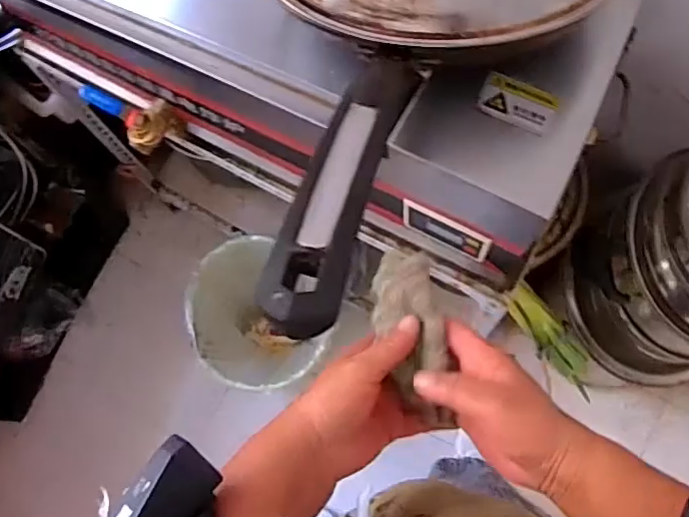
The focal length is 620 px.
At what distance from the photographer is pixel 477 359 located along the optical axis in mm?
383

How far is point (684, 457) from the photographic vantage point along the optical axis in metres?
1.224

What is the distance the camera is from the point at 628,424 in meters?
1.208

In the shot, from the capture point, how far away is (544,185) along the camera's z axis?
16.79 inches

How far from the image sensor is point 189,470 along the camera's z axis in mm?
308

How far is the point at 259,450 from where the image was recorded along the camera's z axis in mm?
337
